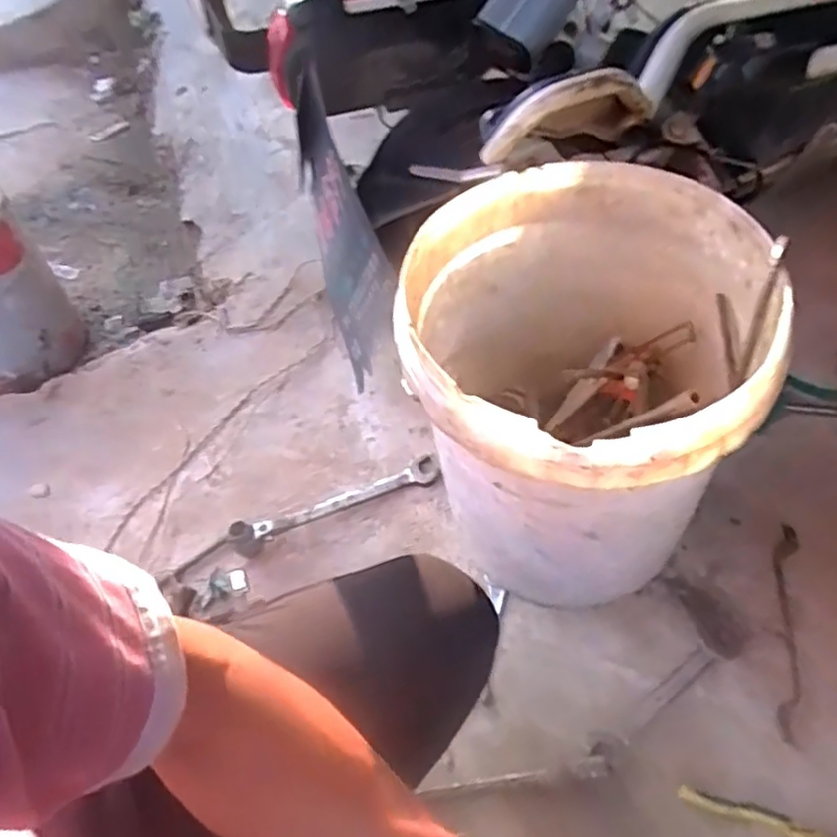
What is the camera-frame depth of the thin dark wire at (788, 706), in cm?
69.5
